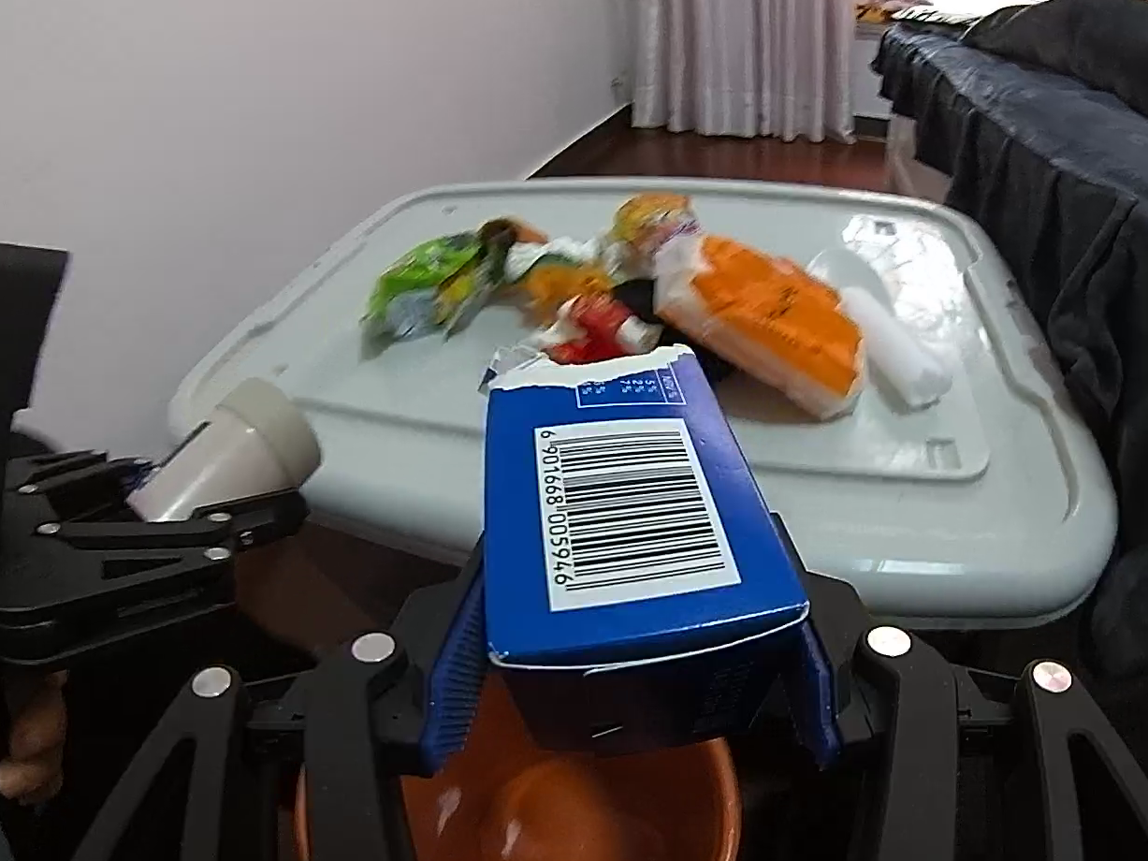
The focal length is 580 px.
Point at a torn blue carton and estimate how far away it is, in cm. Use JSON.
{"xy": [640, 584], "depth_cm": 8.3}
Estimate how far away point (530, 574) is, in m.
0.09
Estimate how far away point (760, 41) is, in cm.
169.9
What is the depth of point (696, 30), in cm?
171.2
